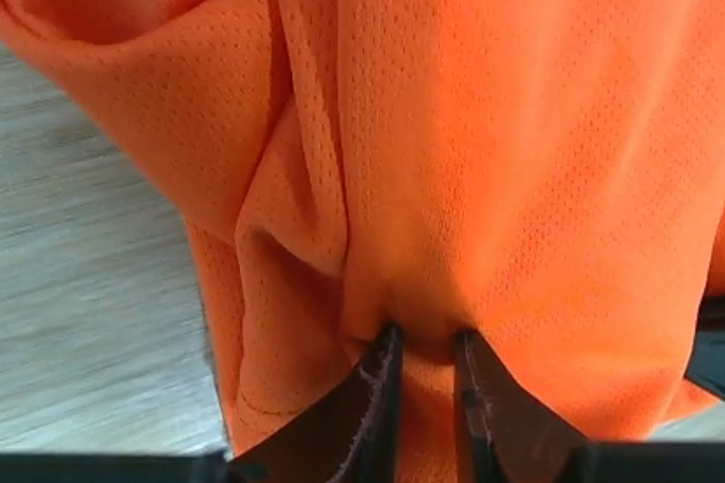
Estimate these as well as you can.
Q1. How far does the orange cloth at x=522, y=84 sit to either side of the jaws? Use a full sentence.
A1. The left/right gap between the gripper fingers and the orange cloth measures 1.7 centimeters to the right.

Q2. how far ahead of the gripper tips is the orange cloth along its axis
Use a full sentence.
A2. Measured along the approach axis, the fingertips are short of the orange cloth by 1.5 centimeters.

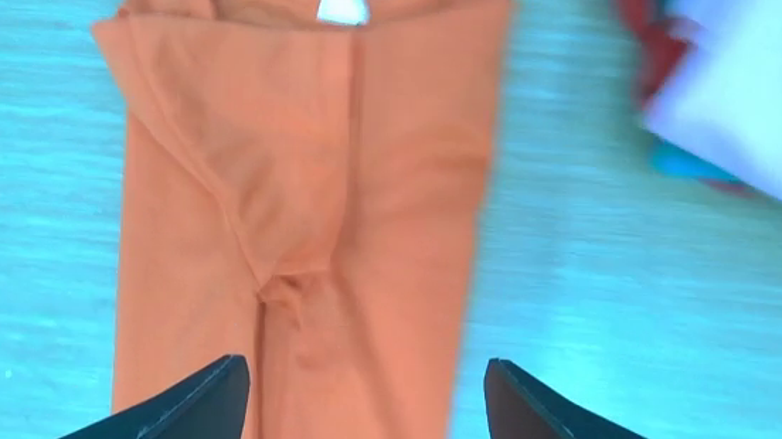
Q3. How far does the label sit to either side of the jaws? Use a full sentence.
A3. The left/right gap between the gripper fingers and the label measures 1.6 centimeters to the left.

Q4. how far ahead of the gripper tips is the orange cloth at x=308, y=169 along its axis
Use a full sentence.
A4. Measured along the approach axis, the fingertips are short of the orange cloth by 19.8 centimeters.

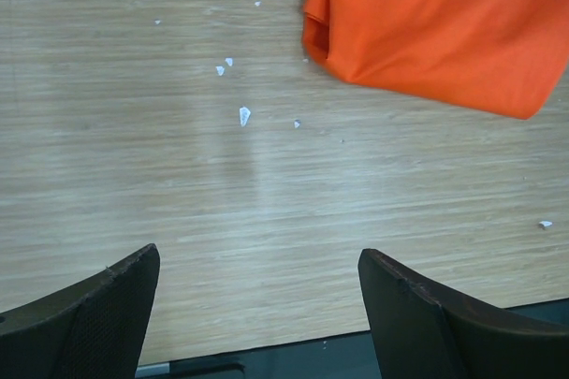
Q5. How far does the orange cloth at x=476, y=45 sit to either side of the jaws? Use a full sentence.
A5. The left/right gap between the gripper fingers and the orange cloth measures 18.9 centimeters to the right.

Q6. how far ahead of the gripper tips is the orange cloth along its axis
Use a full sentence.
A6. Measured along the approach axis, the fingertips are short of the orange cloth by 23.5 centimeters.

